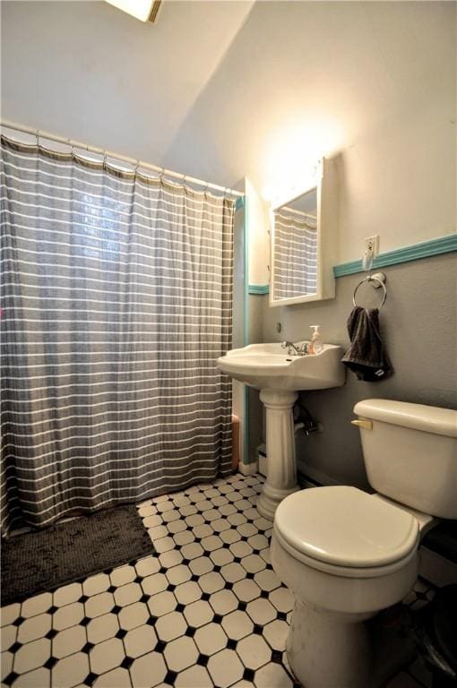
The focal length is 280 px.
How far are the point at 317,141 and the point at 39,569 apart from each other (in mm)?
2327

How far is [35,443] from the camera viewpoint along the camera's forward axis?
4.42 ft

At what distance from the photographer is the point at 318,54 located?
1.17 metres

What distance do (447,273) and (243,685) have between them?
1437mm

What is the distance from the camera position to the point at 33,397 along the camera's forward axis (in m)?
1.33

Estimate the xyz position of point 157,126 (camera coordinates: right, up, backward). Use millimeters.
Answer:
(-422, 1288, -1665)

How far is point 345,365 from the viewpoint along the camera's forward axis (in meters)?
1.25

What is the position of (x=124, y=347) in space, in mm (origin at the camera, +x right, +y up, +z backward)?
(-575, -17, -1548)

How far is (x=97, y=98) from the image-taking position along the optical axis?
4.84ft

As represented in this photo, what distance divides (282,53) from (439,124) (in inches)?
29.1

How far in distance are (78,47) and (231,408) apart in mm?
1993

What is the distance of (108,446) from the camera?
1543mm

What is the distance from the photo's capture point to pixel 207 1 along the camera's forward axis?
1.09m

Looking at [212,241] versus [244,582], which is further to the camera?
[212,241]

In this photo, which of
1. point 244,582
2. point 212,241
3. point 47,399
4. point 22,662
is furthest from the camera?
point 212,241

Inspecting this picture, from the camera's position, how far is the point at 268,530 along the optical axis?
1.41m

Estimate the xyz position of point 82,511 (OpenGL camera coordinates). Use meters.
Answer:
(-0.77, -0.89, -1.49)

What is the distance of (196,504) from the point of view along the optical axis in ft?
5.25

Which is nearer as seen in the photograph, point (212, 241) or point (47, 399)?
point (47, 399)

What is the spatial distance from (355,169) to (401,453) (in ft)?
4.03

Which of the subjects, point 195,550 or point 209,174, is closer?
point 195,550

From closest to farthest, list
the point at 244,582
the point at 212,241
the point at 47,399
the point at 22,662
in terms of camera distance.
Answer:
the point at 22,662 → the point at 244,582 → the point at 47,399 → the point at 212,241

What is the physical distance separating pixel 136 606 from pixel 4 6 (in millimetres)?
2336
